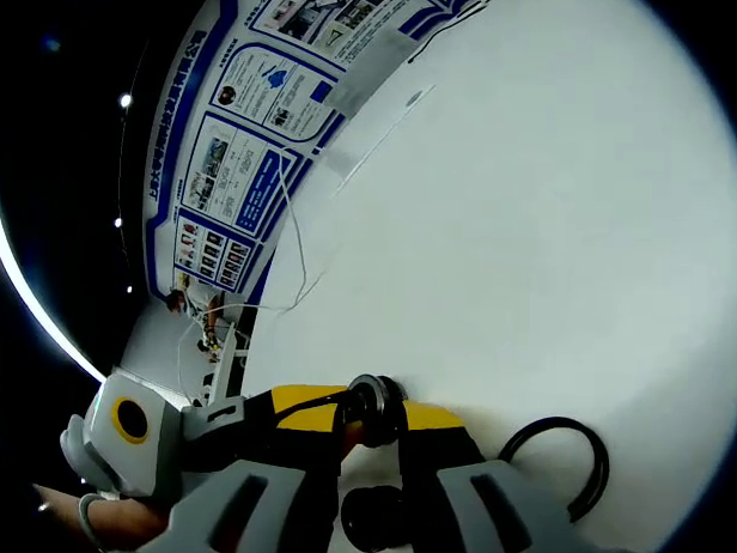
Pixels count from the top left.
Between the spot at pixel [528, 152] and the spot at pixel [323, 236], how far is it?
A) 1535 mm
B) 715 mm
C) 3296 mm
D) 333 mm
D
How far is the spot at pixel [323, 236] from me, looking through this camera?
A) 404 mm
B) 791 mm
A
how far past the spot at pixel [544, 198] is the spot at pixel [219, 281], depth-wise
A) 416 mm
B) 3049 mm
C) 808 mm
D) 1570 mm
B
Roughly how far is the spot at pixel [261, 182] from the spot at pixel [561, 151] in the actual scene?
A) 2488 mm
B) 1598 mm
A
